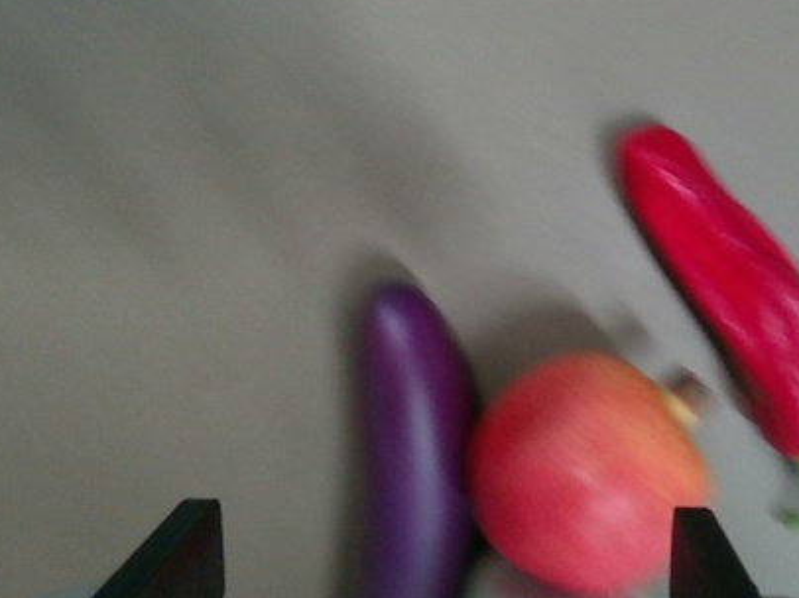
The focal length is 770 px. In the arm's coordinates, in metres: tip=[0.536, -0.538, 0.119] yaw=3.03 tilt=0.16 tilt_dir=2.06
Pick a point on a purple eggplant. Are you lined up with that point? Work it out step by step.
Purple eggplant: at (418, 382)
Where the gripper would land: (440, 399)
Offset right in the image ≈ -0.007 m
Offset up in the image ≈ 0.007 m
Image right, in the arm's axes = (cos(yaw), sin(yaw)) = (cos(3.03), sin(3.03)) = (-0.994, 0.111)
Image up, in the arm's axes = (-sin(yaw), cos(yaw)) = (-0.111, -0.994)
Move = offset right · image right + offset up · image up = -0.007 · (-0.994, 0.111) + 0.007 · (-0.111, -0.994) = (0.006, -0.008) m
New position = tip + move = (0.536, -0.538) + (0.006, -0.008) = (0.542, -0.546) m
Distance to move = √(0.006² + (-0.008)²) = 0.010 m
Lined up (within 0.02 m)? 0.010 < 0.02, so yes
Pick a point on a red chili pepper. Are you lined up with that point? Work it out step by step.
Red chili pepper: at (746, 288)
Where the gripper would land: (440, 399)
Offset right in the image ≈ 0.103 m
Offset up in the image ≈ 0.032 m
Image right, in the arm's axes = (cos(yaw), sin(yaw)) = (cos(3.03), sin(3.03)) = (-0.994, 0.111)
Image up, in the arm's axes = (-sin(yaw), cos(yaw)) = (-0.111, -0.994)
Move = offset right · image right + offset up · image up = 0.103 · (-0.994, 0.111) + 0.032 · (-0.111, -0.994) = (-0.106, -0.020) m
New position = tip + move = (0.536, -0.538) + (-0.106, -0.020) = (0.430, -0.558) m
Distance to move = √((-0.106)² + (-0.020)²) = 0.108 m
Lined up (within 0.02 m)? 0.108 ≥ 0.02, so no
